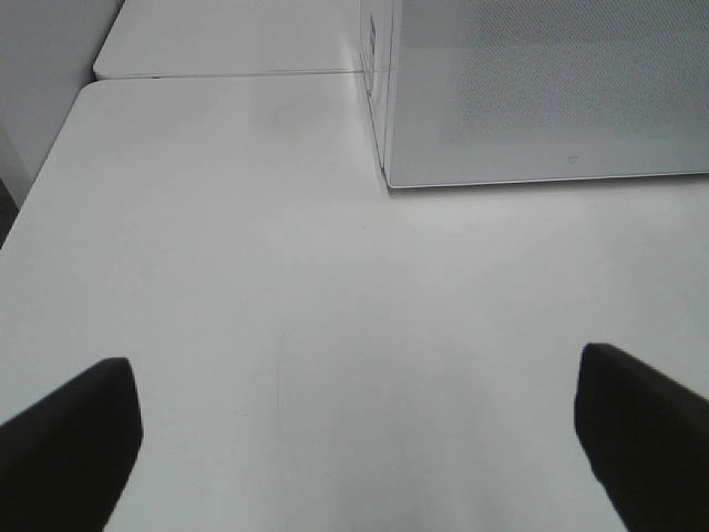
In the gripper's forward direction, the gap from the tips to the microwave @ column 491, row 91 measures 37.9 centimeters.
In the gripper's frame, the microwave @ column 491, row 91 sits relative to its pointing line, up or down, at 2.6 centimeters up.
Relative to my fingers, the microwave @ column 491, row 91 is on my right.
